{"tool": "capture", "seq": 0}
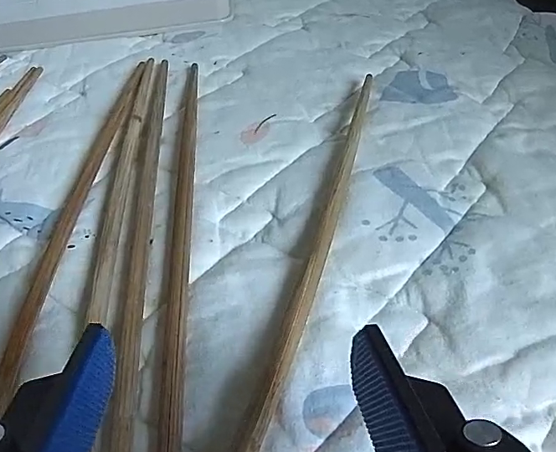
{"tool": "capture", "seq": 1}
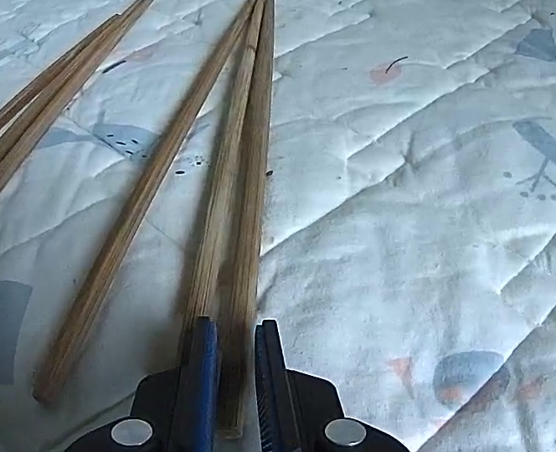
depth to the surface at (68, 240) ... 168 mm
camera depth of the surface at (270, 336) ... 114 mm
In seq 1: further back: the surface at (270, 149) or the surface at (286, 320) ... The surface at (270, 149)
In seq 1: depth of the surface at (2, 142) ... 207 mm
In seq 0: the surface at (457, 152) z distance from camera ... 233 mm
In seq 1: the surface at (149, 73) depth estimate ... 235 mm
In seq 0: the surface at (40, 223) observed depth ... 207 mm
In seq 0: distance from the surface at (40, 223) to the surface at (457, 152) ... 193 mm
